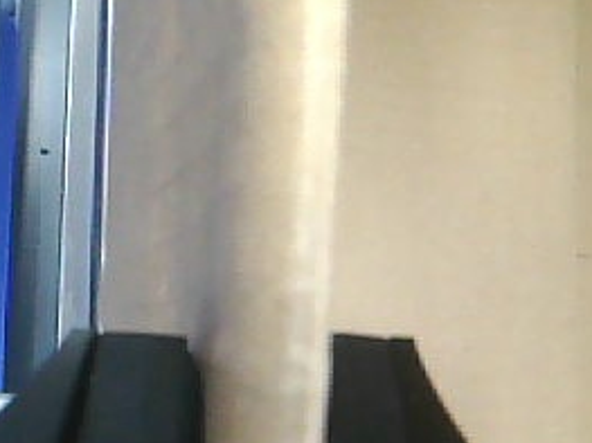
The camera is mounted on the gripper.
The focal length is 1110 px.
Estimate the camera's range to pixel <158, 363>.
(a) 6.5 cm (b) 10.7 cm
b
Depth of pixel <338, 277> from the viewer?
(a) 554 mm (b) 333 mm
b
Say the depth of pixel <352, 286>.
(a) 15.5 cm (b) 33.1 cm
b
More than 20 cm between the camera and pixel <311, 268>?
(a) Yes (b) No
b
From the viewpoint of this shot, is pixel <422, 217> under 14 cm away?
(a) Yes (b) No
b
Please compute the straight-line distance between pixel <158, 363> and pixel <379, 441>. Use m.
0.023 m
